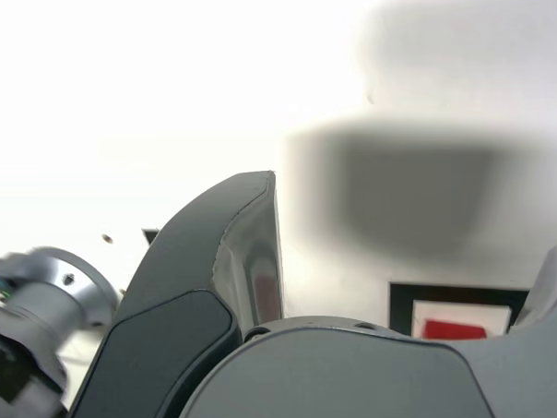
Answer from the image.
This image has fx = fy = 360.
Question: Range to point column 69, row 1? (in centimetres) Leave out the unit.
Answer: 20.3

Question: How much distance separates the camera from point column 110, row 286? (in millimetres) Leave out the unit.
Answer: 342

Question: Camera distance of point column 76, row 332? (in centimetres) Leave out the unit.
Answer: 33.8

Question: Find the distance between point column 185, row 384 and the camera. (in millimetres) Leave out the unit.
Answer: 60

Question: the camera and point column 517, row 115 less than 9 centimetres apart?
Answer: No.

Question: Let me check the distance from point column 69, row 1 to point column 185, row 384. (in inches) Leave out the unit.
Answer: 9.1

